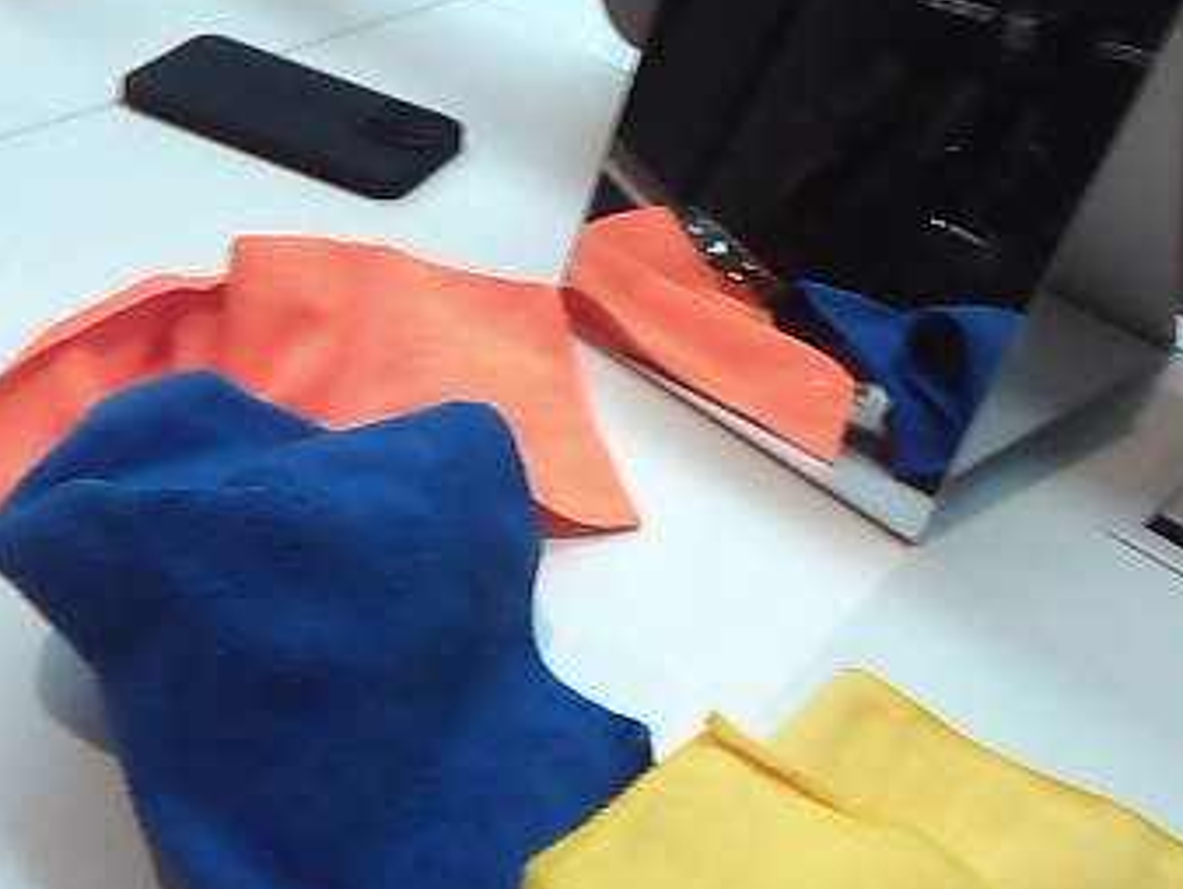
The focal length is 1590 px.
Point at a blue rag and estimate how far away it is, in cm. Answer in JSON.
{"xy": [292, 600], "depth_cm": 43.8}
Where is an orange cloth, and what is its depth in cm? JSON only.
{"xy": [649, 295], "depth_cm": 67.1}
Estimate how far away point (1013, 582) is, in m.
0.60
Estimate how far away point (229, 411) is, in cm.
52.8
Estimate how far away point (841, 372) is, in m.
0.62
